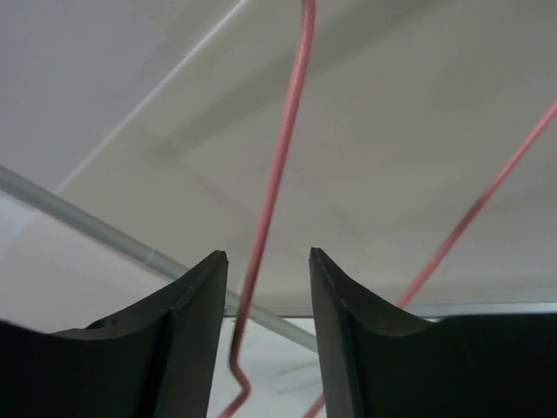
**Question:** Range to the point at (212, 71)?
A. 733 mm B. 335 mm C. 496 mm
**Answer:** B

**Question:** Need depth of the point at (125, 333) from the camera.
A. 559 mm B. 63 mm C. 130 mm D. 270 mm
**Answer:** B

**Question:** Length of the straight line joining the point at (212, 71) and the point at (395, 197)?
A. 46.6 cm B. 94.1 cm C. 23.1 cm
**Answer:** C

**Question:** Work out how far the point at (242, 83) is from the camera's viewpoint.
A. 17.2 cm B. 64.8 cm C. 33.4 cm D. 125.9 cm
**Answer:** C

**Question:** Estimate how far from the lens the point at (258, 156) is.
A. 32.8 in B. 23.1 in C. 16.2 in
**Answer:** C

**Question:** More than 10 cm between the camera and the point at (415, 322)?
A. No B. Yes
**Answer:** A

